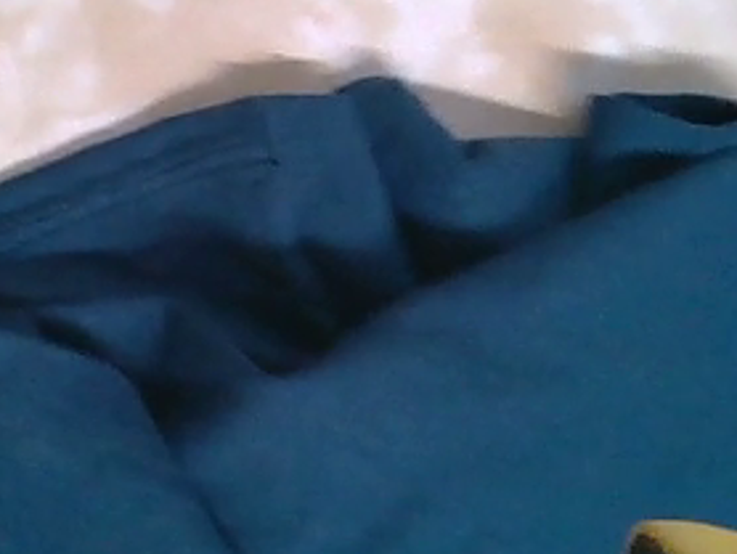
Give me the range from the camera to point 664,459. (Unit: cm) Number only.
29.5
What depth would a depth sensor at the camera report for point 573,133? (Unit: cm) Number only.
30.5
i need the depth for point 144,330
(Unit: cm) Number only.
22.0
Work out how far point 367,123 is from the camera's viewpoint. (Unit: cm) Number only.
25.9
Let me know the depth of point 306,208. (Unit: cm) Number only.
24.7
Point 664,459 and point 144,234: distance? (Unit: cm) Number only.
15.2
